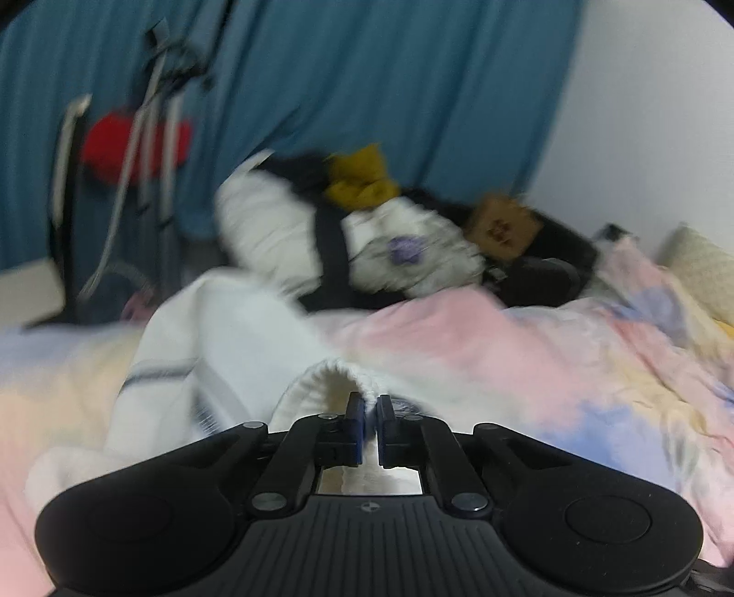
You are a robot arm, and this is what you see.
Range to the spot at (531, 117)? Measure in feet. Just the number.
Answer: 4.9
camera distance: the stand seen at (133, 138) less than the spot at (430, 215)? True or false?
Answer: True.
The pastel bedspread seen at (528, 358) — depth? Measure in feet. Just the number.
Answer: 1.7
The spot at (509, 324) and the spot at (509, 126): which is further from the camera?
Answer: spot at (509, 126)
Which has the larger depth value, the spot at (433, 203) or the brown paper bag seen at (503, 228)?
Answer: brown paper bag seen at (503, 228)
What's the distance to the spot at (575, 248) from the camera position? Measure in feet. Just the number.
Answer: 4.7
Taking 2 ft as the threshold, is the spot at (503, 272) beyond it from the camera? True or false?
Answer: True.
